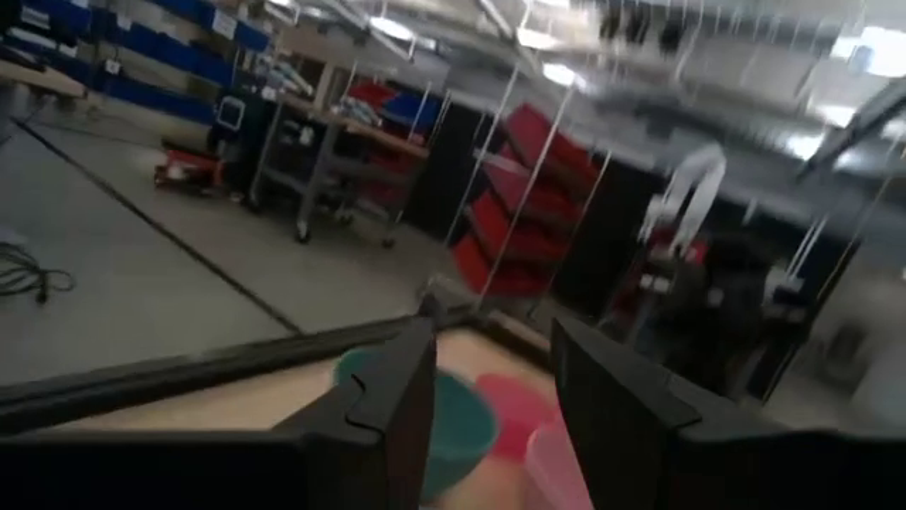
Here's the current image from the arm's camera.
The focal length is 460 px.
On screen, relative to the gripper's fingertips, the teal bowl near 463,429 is lower.
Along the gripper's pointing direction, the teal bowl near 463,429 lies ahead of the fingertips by 0.25m.
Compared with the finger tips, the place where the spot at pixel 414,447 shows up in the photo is lower.
